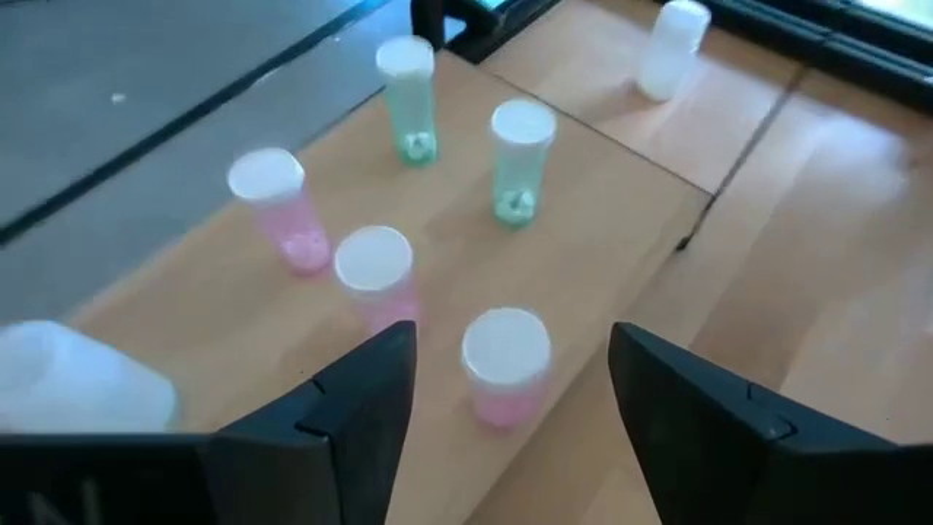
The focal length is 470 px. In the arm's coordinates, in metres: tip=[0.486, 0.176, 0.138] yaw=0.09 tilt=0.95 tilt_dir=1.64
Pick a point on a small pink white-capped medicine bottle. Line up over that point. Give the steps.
Small pink white-capped medicine bottle: at (505, 369)
Where the gripper would land: (502, 395)
Gap right in the picture ≈ 0.002 m
Gap up in the picture ≈ 0.007 m
Picture right, in the arm's axes = (cos(yaw), sin(yaw)) = (cos(0.09), sin(0.09)) = (0.996, 0.090)
Picture up, in the arm's axes = (-sin(yaw), cos(yaw)) = (-0.090, 0.996)
Move = gap right × picture right + gap up × picture up = 0.002 × (0.996, 0.090) + 0.007 × (-0.090, 0.996) = (0.001, 0.007) m
Goal = tip + move = (0.486, 0.176) + (0.001, 0.007) = (0.487, 0.183) m
Distance to move = √(0.001² + 0.007²) = 0.007 m
Lined up to begin with (within 0.02 m)? 0.007 < 0.02, so yes
